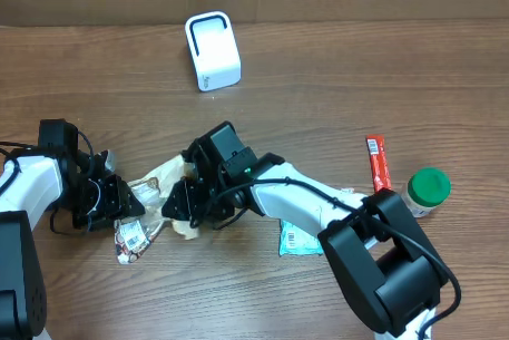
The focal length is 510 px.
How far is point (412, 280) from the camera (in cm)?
51.3
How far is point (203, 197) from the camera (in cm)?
82.5
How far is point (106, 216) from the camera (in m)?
0.829
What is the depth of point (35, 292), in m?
0.501
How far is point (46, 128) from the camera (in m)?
0.763
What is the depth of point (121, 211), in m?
0.835
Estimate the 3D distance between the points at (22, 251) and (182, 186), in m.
0.379
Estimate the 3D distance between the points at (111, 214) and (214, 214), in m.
0.169
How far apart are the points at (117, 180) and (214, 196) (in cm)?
16.2
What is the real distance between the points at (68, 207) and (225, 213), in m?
0.259
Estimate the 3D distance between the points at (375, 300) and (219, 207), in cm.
36.2
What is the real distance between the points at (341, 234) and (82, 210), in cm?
44.3
